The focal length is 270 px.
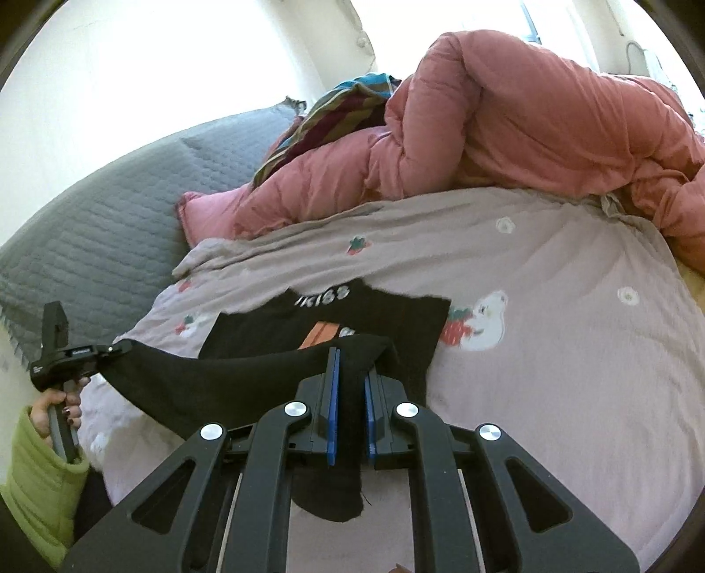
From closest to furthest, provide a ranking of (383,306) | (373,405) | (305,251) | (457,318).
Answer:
1. (373,405)
2. (457,318)
3. (383,306)
4. (305,251)

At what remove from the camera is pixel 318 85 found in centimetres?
220.2

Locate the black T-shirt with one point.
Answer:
(265,379)

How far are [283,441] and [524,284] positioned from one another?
331mm

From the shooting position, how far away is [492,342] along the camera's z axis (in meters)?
0.256

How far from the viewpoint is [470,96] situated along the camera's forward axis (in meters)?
0.376

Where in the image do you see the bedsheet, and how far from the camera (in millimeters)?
[551, 375], 192 millimeters

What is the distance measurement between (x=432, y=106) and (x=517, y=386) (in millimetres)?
463

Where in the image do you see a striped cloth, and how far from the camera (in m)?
(335, 110), 0.580 m

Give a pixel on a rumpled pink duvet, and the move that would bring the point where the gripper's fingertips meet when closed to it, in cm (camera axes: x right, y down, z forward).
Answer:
(529, 124), offset (29.4, -31.0, 18.1)

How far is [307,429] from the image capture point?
0.072 m

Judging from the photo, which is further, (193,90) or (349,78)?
(349,78)

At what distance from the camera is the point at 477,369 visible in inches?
9.45

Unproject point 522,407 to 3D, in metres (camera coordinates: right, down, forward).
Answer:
(0.149, 0.102, 0.183)

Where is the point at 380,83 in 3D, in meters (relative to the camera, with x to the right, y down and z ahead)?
(0.075, -0.512, 0.528)

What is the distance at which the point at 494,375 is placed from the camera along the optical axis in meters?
0.225

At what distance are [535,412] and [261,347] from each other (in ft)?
1.134

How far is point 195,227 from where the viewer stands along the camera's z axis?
85.8 centimetres

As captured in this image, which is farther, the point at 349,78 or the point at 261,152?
the point at 349,78

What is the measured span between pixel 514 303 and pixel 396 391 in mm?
257

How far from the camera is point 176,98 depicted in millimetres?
1005
